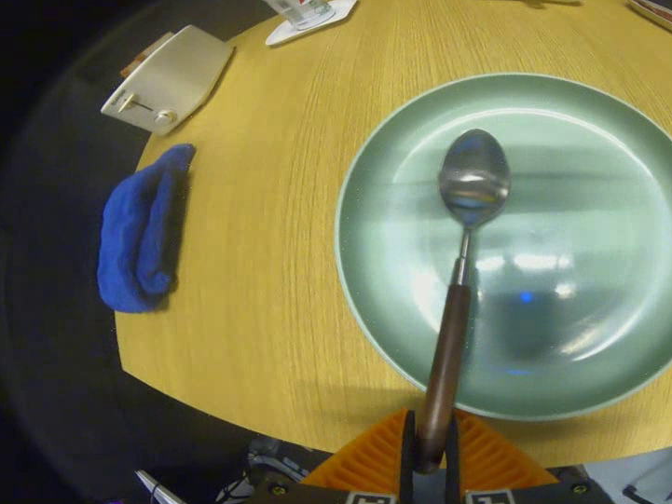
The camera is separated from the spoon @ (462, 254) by 0.142m.
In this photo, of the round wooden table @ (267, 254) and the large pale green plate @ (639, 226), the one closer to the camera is the large pale green plate.
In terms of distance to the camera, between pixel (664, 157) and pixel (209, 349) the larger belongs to pixel (209, 349).
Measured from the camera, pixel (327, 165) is 0.218m away.
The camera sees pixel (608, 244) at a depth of 0.112m.
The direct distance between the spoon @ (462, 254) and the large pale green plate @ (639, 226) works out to 0.105m.
